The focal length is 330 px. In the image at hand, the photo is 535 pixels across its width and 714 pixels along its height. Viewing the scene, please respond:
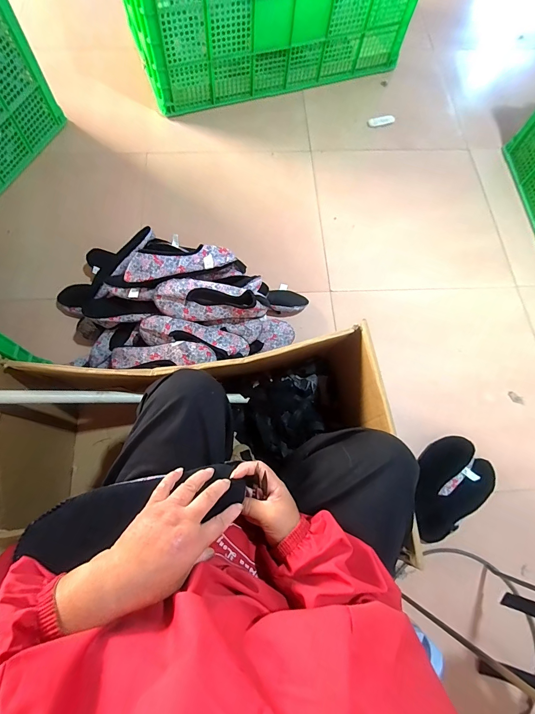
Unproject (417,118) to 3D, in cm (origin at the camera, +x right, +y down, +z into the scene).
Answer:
(59.7, -95.2, 140.6)

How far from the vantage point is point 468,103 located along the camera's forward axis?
1.488 metres

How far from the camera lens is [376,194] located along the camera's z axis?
49.49 inches

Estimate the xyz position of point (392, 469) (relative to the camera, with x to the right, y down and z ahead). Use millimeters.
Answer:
(183, 168, 498)

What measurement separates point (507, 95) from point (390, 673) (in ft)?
6.829

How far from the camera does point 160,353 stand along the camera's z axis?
0.757m

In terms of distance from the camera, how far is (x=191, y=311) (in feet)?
2.512

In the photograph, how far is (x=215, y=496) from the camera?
389 millimetres

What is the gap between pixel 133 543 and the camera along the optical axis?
1.085ft

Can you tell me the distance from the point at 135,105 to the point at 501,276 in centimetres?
145.3

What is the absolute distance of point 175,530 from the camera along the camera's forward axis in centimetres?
34.7

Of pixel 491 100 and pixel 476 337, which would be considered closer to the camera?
pixel 476 337

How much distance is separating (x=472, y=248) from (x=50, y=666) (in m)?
1.420

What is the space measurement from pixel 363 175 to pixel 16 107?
1.176m

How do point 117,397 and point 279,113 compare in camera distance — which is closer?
point 117,397

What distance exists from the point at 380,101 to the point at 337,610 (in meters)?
1.735

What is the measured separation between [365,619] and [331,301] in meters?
0.859

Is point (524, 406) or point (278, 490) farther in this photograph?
point (524, 406)

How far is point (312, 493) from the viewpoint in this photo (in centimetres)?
50.6

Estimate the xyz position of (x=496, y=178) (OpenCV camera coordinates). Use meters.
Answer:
(0.851, -0.661, 1.318)

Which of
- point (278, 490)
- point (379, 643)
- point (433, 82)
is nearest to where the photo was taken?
point (379, 643)

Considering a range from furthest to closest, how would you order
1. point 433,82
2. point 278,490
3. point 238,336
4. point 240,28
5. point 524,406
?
point 433,82, point 240,28, point 524,406, point 238,336, point 278,490

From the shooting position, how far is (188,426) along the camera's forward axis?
0.453 metres
